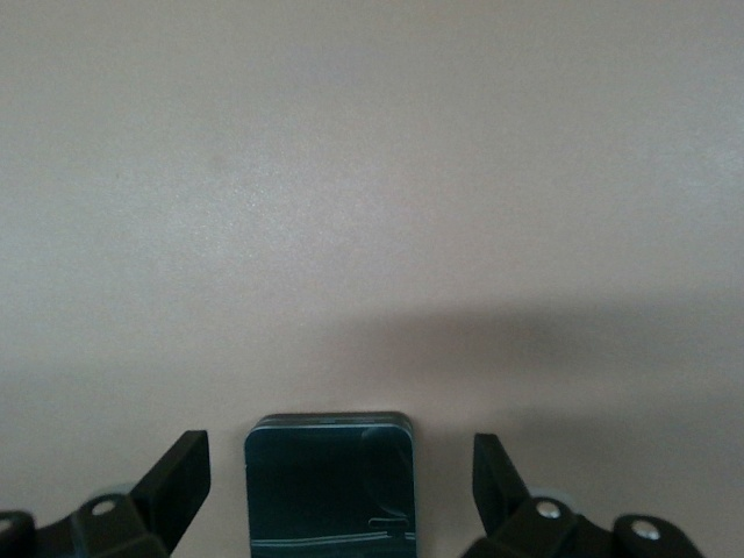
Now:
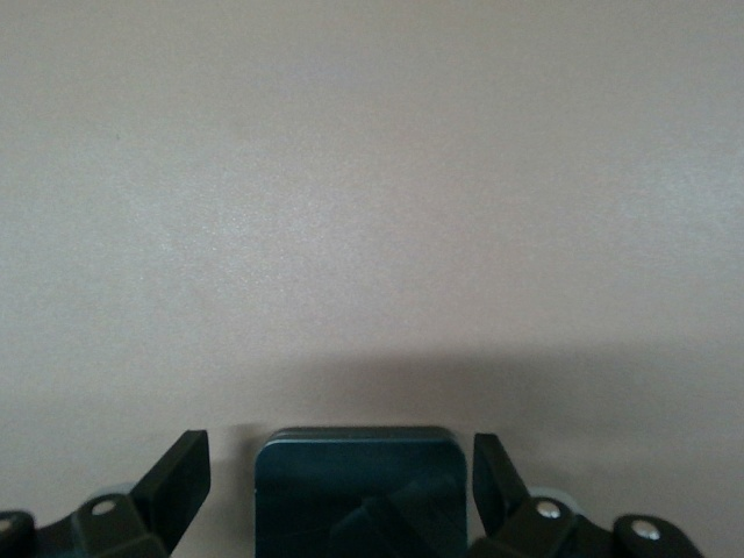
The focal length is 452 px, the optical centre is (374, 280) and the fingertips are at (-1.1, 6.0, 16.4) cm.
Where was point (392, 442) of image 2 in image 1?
[369, 427]
